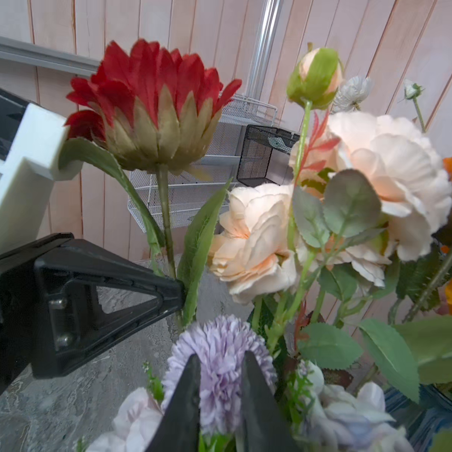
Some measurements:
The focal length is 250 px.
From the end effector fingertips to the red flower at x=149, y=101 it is 119 mm.
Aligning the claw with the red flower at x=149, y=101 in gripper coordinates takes 42 mm left and 82 mm up.
